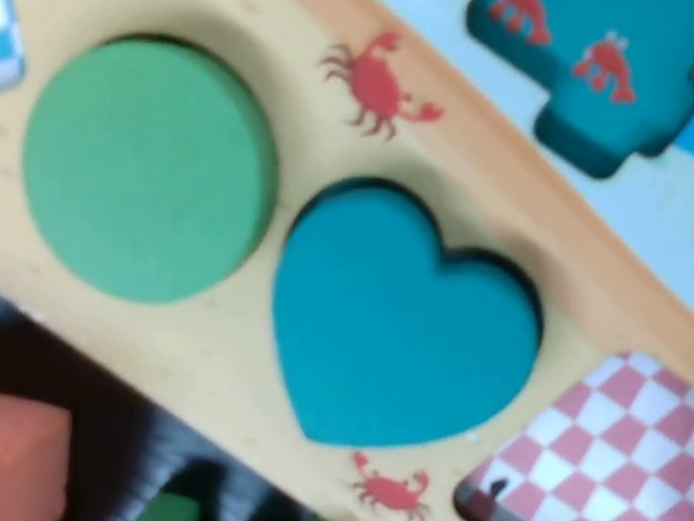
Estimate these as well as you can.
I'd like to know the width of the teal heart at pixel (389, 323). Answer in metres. 0.027 m
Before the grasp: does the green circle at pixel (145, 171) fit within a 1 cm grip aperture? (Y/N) N
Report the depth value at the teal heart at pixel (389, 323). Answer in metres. 0.095 m
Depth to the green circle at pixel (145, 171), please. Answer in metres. 0.093 m
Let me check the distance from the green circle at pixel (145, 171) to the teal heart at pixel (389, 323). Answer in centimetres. 2.9 cm
